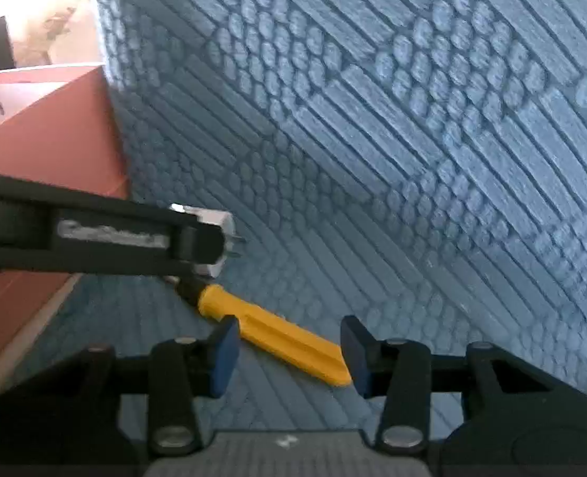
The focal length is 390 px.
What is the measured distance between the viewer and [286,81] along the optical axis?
183mm

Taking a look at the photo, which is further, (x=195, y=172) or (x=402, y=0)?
(x=195, y=172)

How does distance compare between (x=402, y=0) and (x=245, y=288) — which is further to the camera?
(x=245, y=288)

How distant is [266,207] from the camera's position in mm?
245

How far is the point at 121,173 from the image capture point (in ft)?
0.859

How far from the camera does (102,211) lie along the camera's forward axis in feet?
0.344

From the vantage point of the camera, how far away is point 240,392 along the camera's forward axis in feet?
0.619

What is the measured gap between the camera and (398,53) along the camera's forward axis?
15.5cm

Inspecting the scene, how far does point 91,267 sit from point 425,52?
0.156 metres

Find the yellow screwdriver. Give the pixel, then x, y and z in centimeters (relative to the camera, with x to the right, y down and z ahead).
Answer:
(278, 334), at (-0.8, 5.0, 19.8)

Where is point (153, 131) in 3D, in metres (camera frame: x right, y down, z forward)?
(-0.088, -0.067, 0.226)

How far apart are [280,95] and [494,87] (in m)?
0.106

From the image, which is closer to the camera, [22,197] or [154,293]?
[22,197]

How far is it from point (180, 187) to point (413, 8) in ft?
0.591

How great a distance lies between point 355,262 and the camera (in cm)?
23.9

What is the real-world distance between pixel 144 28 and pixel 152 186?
0.109 metres

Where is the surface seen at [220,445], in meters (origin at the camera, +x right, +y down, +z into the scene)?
(-0.011, 0.033, 0.054)

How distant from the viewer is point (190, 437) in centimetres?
5.5
